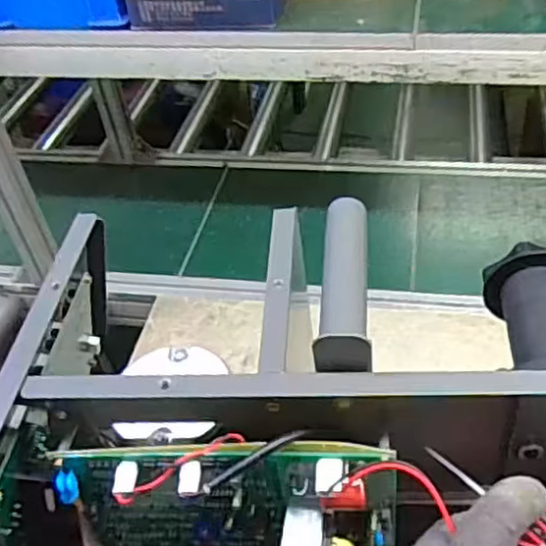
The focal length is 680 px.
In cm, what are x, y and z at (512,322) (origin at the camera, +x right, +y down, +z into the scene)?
(16.4, 3.4, 45.5)

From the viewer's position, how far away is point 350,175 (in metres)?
1.249

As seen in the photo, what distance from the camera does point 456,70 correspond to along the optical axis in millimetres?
749

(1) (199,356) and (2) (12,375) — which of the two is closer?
(2) (12,375)

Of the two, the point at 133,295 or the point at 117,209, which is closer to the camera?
the point at 133,295

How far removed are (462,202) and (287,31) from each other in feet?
1.712

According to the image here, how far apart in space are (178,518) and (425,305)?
0.639 metres

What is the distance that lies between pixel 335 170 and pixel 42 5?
0.598 m

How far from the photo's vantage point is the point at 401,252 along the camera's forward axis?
1.086 m

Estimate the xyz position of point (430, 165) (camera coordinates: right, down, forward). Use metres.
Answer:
(0.294, -0.201, 1.247)

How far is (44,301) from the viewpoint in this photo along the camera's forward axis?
0.413m

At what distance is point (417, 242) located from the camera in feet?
3.619

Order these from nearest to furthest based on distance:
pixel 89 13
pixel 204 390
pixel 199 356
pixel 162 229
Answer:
pixel 204 390 → pixel 199 356 → pixel 89 13 → pixel 162 229

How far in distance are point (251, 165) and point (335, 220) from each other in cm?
93.4

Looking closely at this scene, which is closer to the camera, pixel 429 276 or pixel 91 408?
pixel 91 408

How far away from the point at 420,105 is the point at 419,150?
104 mm

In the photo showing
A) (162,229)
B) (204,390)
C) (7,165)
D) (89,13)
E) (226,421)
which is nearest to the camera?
(204,390)

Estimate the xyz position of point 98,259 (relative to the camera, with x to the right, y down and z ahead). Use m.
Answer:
(-0.129, -0.010, 0.513)

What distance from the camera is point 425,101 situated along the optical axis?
1538 millimetres

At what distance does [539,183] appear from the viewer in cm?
116.2

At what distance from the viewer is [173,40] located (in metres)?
0.808

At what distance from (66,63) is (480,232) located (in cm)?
67.3

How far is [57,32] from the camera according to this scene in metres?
0.870
